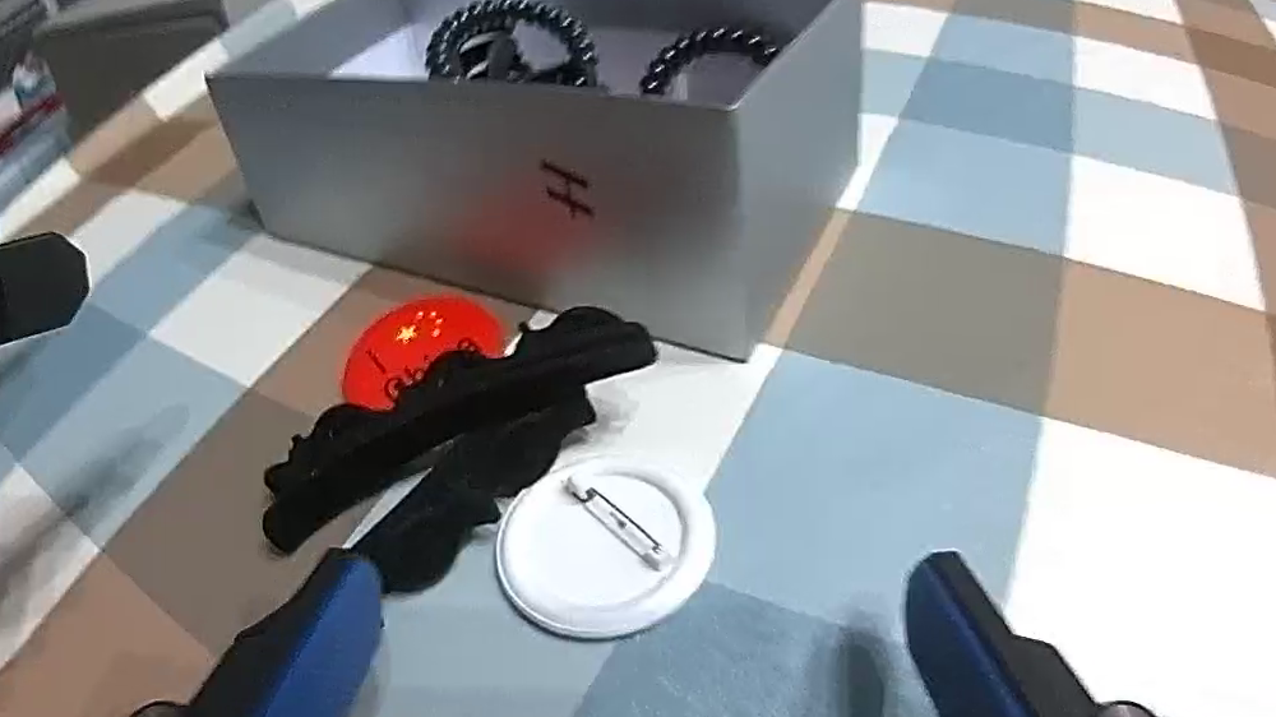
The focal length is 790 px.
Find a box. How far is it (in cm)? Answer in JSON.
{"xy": [685, 212], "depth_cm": 16.0}
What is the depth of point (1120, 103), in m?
0.262
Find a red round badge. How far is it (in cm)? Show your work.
Pixel: (416, 332)
Opposite edges: (342, 381), (490, 312)
Apparent size = sqrt((490 - 342)^2 + (381 - 312)^2) = 163 px
Real size: about 4.2 cm
Depth = focal length * real size / apparent size = 790 * 4.2 / 163 = 20.4 cm
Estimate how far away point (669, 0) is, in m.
0.231
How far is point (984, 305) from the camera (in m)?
0.187
